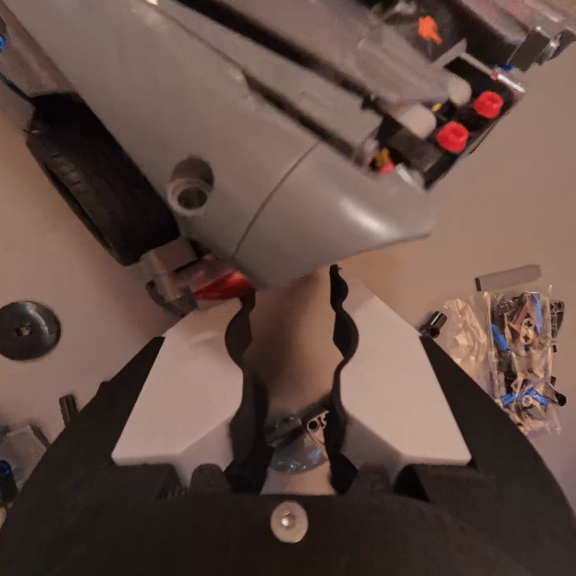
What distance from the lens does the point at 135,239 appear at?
8.5 centimetres

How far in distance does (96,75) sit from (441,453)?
3.88 inches

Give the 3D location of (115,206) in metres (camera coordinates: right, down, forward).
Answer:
(-0.043, -0.020, 0.082)

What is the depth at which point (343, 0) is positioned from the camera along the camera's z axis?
0.06 m

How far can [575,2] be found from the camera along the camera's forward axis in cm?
21.9

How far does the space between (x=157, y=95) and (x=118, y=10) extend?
0.052ft

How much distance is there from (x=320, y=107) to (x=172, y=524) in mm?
75

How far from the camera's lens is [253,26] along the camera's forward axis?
0.08 meters

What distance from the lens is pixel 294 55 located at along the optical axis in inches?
3.10

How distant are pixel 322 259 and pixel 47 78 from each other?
0.08 m

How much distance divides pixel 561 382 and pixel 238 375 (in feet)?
0.76

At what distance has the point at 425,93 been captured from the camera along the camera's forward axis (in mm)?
65

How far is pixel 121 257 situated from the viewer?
0.08 metres

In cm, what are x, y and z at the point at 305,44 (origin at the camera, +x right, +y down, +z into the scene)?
(0.4, -4.5, 6.1)

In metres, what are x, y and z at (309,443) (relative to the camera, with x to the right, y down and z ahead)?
(0.011, 0.078, 0.154)

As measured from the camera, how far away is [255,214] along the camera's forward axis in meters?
0.06

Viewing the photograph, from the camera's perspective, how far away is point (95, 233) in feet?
0.30

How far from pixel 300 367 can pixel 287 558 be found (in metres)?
0.12
